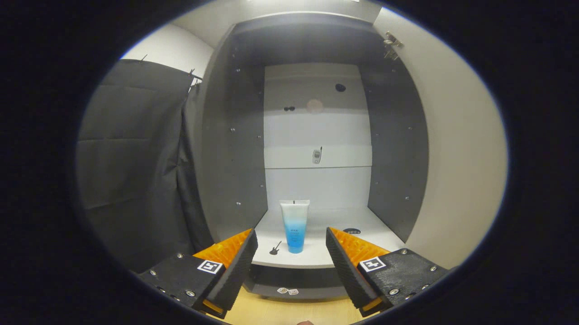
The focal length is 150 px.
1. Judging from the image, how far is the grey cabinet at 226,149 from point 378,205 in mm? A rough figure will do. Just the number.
418
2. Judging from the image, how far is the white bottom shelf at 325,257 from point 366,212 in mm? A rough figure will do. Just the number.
243
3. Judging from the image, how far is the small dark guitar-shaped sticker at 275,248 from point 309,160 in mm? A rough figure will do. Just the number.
301
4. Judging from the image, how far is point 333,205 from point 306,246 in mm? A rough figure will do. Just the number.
222
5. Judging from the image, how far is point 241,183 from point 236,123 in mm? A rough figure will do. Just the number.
144
